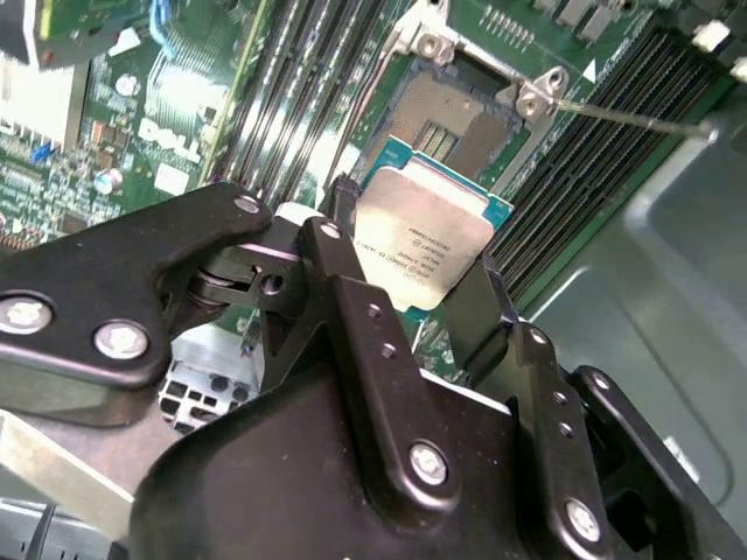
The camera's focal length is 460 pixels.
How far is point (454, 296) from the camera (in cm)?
15.5
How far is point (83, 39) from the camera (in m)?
0.133
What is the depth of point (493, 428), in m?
0.087
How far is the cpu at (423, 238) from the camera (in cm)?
15.1
